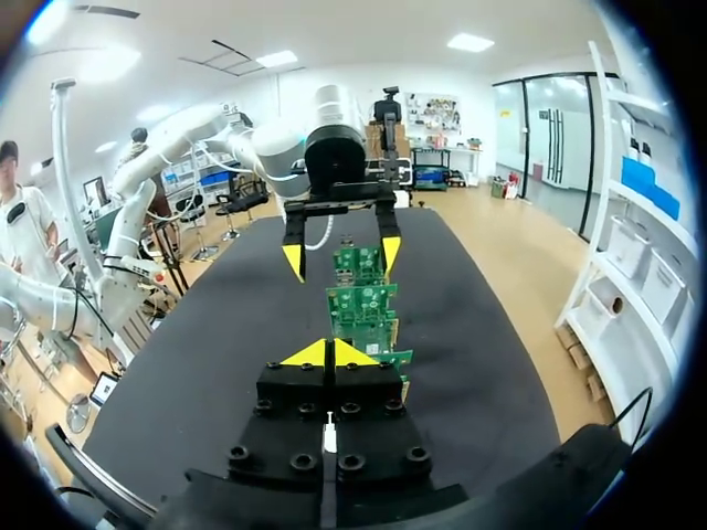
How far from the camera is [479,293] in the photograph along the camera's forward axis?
1.253 feet

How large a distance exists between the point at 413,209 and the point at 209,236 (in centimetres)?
309.6

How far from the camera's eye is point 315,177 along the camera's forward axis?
26.1 cm

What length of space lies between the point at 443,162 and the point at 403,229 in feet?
12.955

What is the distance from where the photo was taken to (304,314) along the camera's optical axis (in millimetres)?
400

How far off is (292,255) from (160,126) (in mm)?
6358

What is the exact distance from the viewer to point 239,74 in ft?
10.272

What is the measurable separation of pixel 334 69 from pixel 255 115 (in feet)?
5.716

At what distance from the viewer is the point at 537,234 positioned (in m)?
1.980

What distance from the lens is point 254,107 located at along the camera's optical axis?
143.37 inches

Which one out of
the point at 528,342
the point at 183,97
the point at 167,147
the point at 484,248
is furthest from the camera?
the point at 183,97

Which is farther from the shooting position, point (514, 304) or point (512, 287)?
point (512, 287)

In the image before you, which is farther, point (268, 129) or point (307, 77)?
point (307, 77)

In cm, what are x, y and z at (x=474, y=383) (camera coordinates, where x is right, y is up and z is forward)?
(17.6, -16.4, 23.3)

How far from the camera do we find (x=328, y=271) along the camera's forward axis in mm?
513

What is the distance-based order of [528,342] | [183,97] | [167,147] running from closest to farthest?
[167,147] → [528,342] → [183,97]

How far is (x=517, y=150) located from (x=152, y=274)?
500.2 centimetres

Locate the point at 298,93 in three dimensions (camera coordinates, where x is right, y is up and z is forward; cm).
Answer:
(-73.9, 302.8, 347.4)

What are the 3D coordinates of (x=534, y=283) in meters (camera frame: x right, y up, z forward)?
(1.541, -0.203, 1.359)

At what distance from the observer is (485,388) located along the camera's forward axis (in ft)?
0.729

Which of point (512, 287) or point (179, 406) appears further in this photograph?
point (512, 287)

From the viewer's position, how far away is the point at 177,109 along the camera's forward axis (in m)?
3.605

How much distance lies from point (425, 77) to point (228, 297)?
4623mm
